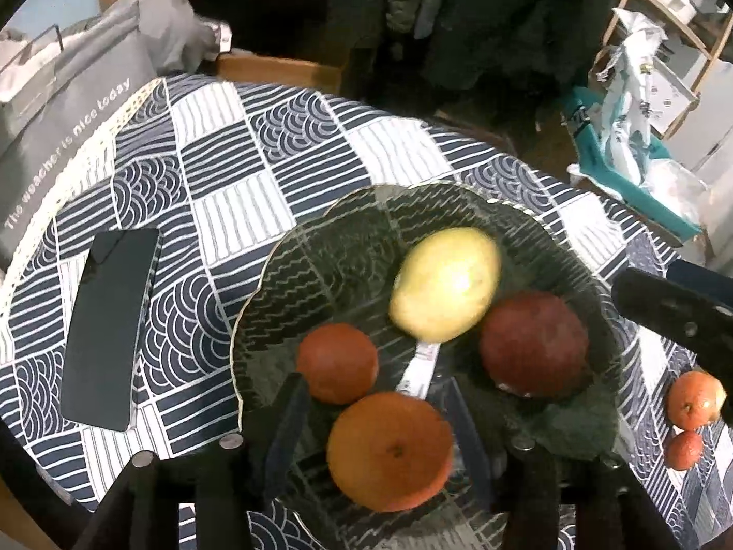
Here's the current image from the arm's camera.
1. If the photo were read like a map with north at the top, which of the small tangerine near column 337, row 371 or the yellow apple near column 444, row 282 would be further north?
the yellow apple
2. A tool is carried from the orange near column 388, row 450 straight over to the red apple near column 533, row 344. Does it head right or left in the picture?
right
